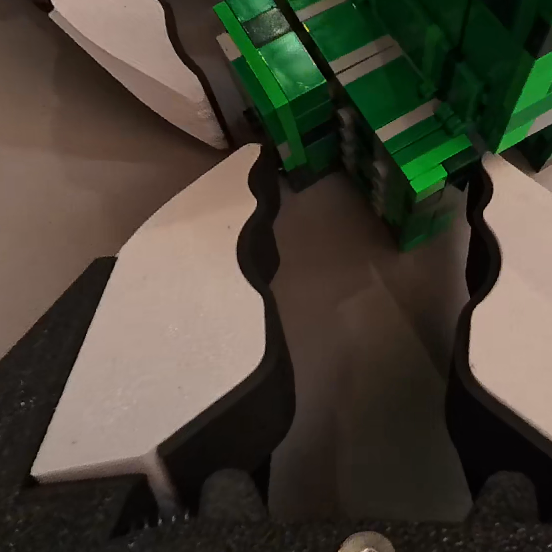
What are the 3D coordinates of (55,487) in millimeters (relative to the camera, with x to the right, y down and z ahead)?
(-23, 22, 70)

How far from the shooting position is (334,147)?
0.471 ft

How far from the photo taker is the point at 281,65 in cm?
11.5

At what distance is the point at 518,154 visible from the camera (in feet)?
0.489

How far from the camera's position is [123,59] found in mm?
140

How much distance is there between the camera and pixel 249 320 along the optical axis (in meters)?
0.083

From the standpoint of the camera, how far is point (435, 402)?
14.1cm

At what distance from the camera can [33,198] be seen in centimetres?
17.5

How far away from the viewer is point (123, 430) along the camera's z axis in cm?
7.3

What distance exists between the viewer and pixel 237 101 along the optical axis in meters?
0.171
